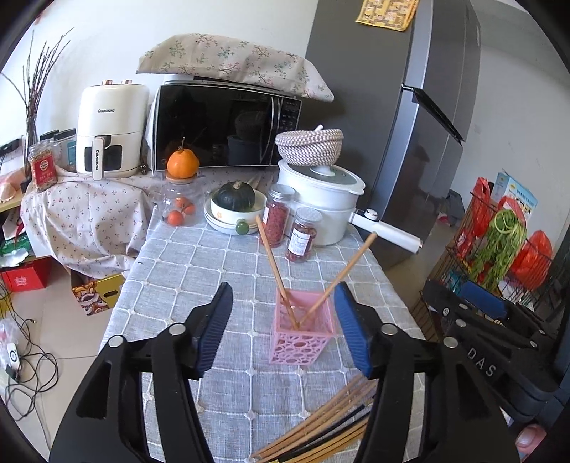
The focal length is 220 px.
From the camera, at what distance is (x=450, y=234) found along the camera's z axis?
74.81 inches

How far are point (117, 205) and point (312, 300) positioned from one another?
1.893ft

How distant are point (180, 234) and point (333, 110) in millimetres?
719

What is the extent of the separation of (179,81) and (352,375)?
745 millimetres

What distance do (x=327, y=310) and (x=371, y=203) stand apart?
1.756 ft

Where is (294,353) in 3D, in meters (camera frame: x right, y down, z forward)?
(0.014, 0.171, 0.278)

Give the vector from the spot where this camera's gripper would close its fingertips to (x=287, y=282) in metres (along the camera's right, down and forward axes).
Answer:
(0.006, 0.071, 0.328)

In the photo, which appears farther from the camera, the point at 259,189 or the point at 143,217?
the point at 259,189

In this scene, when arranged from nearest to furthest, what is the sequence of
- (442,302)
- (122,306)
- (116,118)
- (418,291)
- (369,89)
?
1. (442,302)
2. (122,306)
3. (116,118)
4. (369,89)
5. (418,291)

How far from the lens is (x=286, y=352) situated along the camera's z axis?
276 millimetres

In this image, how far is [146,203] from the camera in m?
0.556

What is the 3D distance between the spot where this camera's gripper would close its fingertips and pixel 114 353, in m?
0.100

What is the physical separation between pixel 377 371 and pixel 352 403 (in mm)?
279

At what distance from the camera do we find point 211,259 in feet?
1.534

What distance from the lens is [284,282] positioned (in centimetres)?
45.6

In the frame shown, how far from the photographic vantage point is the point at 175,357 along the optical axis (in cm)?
6.1

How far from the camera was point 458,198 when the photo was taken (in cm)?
202.1

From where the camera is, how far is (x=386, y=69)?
20.69 inches

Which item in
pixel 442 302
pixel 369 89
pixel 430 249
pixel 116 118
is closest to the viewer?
pixel 442 302

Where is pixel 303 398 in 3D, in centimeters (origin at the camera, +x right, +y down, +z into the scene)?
(2.7, 23.9, 25.0)

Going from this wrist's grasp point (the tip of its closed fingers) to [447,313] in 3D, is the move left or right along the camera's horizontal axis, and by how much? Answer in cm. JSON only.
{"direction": "right", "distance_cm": 11.3}

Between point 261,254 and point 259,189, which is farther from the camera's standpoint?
point 259,189

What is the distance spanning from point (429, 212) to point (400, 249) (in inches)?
10.90

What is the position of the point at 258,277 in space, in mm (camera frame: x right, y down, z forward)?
(-56, 93, 455)

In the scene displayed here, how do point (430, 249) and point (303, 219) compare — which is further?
point (430, 249)

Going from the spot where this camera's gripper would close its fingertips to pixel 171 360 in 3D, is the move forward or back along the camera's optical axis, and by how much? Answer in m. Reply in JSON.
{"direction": "back", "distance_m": 0.072}

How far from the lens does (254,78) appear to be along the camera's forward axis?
51.2 centimetres
